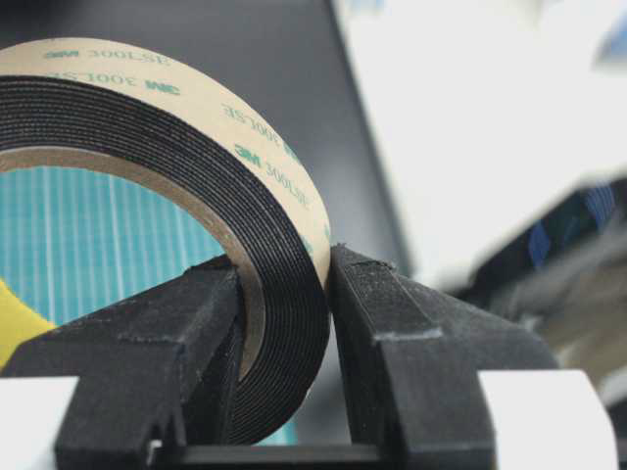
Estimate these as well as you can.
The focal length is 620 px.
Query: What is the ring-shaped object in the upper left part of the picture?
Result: A roll of tape
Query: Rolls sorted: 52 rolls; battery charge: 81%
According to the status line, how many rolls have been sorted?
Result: 52 rolls
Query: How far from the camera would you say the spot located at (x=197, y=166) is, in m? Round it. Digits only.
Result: 0.12
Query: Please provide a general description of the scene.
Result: A roll of tape with printed, pale backing is near dark gripper fingers in the foreground. A blue-green surface with pale lines and part of something yellow are visible to the left. The background on the right is blurred, with a large white area and some dark shapes.
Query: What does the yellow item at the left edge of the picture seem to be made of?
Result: It is not clear, as only a small, plain yellow part of it is visible.
